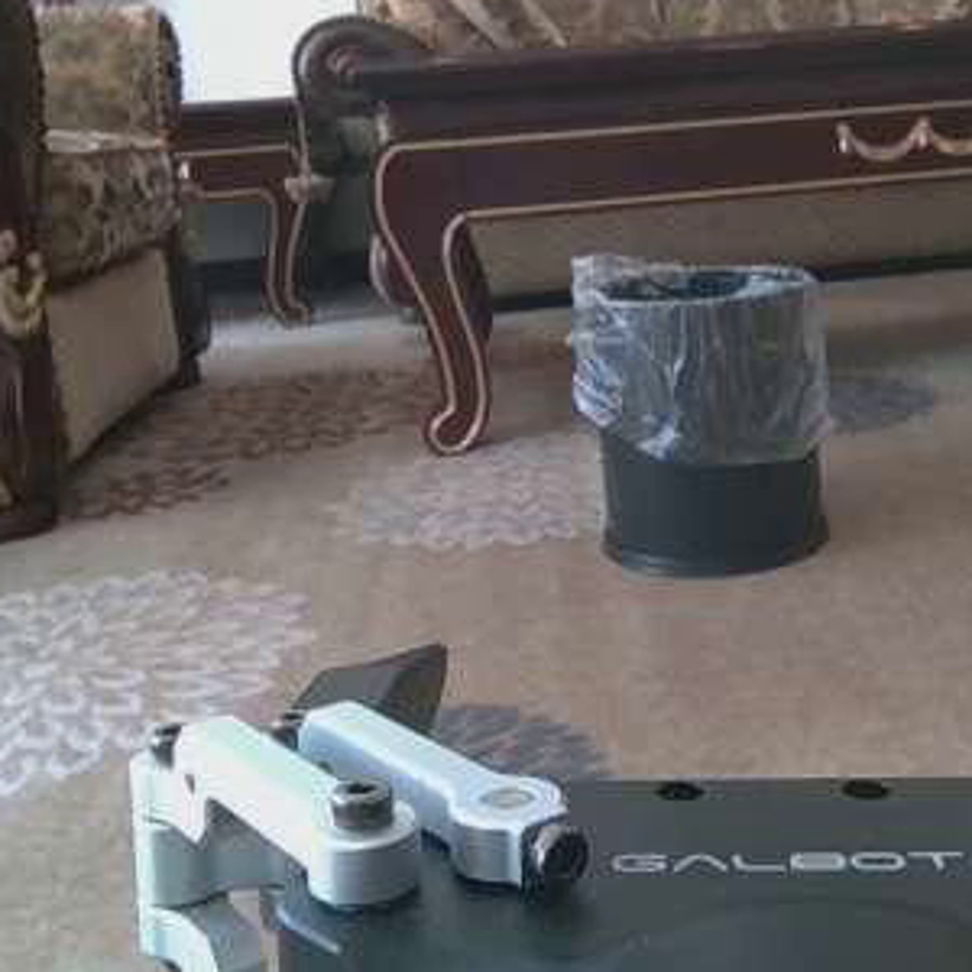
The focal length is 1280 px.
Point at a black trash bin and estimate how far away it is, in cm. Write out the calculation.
Position in the image: (698, 361)
Endpoints: (701, 270), (701, 575)
Size in pixels = 575 - 270 = 305 px
Real size ~ 29.5 cm
Depth = focal length * real size / size in pixels = 1280 * 29.5 / 305 = 123.8 cm
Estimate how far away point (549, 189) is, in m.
1.633
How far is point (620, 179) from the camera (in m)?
1.644
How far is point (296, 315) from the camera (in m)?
2.860
